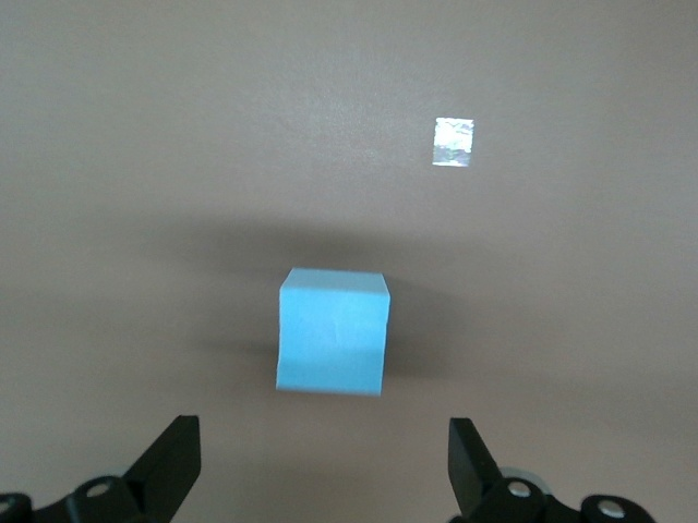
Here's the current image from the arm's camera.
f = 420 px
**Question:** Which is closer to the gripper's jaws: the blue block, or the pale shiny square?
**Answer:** The blue block

